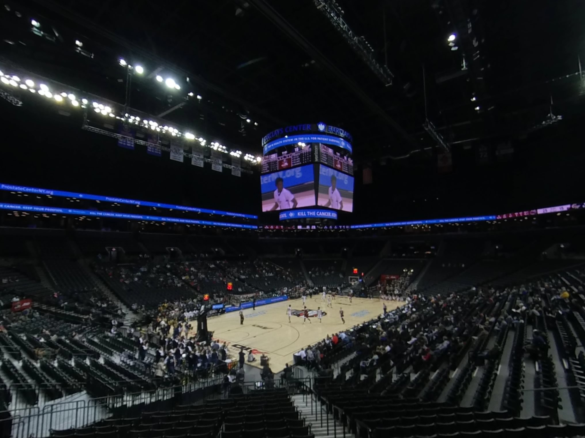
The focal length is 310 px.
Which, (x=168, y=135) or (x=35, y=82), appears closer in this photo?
(x=35, y=82)

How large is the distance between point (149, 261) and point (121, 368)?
22.5 metres

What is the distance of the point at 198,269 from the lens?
32.2 meters

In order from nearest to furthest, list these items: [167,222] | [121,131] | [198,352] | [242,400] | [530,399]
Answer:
[530,399] < [242,400] < [198,352] < [121,131] < [167,222]

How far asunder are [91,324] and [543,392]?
18.7 meters

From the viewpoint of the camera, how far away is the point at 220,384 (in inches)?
406

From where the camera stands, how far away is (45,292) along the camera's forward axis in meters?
20.0

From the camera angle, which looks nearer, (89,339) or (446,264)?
(89,339)

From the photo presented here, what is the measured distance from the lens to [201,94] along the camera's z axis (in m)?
17.7

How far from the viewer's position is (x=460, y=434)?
371cm

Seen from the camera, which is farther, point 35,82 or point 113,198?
point 113,198

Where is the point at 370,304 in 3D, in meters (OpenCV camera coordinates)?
(7.43, 8.23, 29.55)

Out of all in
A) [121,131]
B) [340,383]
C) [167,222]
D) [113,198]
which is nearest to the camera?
[340,383]

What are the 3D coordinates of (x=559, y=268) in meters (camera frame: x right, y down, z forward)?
(22.26, 4.11, 25.86)

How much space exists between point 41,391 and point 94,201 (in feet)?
84.1

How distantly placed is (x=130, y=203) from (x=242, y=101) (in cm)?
1891

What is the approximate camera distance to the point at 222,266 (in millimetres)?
35370

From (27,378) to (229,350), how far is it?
8.86m

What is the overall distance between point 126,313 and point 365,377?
17.7 meters

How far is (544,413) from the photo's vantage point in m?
5.17

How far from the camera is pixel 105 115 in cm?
1906

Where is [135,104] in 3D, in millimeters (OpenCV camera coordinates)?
(-10003, -7282, 19512)

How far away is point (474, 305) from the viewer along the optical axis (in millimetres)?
18261
